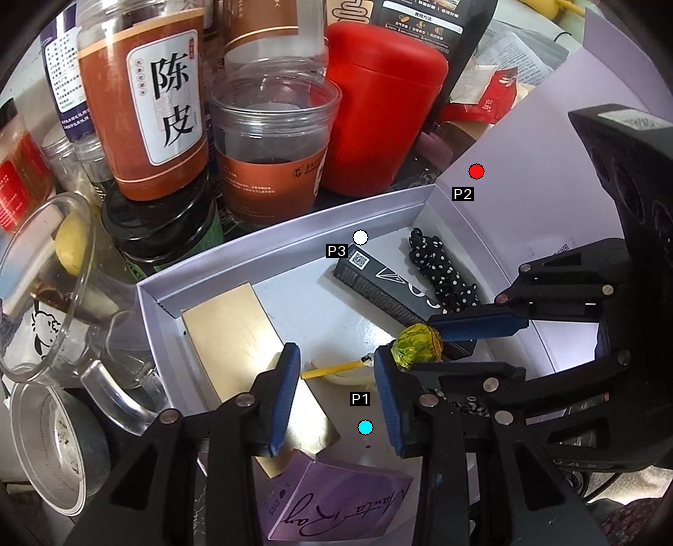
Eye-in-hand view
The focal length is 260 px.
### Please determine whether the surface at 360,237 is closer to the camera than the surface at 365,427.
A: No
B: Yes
A: No

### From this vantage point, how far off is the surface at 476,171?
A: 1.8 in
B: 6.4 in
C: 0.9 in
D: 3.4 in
B: 6.4 in

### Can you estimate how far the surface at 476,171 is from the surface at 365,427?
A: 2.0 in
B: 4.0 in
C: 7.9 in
C: 7.9 in

